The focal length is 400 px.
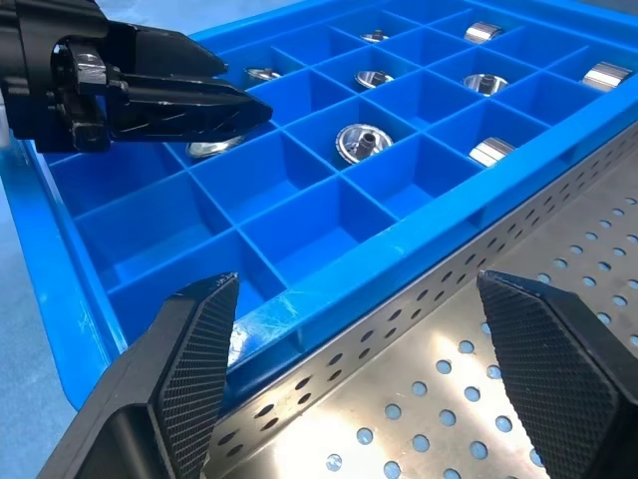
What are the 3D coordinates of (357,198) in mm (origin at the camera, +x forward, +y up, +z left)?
(199, 21, -22)

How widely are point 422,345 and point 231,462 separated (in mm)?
97

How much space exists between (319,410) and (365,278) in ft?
0.23

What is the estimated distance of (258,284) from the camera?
0.610 feet

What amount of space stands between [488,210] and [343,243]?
0.08 metres

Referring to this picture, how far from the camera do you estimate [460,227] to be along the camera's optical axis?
0.535ft

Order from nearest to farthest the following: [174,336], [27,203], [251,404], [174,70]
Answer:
[174,336], [251,404], [27,203], [174,70]

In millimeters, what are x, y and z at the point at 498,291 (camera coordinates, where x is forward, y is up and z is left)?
(94, -13, -44)

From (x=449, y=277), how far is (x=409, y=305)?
26mm

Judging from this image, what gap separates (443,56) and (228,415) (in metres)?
0.29

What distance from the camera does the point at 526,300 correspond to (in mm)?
82

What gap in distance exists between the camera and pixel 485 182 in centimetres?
17.1

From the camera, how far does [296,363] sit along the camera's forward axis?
0.456 ft

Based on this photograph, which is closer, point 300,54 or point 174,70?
point 174,70

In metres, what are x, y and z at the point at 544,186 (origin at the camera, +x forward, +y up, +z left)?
(0.195, 0.026, -0.115)

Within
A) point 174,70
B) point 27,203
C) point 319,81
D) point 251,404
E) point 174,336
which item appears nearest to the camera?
point 174,336

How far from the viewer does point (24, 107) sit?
150 millimetres

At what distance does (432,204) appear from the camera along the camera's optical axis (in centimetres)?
16.2

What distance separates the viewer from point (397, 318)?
17.2cm

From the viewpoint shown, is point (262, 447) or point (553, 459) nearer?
point (553, 459)

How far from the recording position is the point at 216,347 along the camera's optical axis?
85mm

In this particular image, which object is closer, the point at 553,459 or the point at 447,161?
the point at 553,459

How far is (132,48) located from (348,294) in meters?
0.16
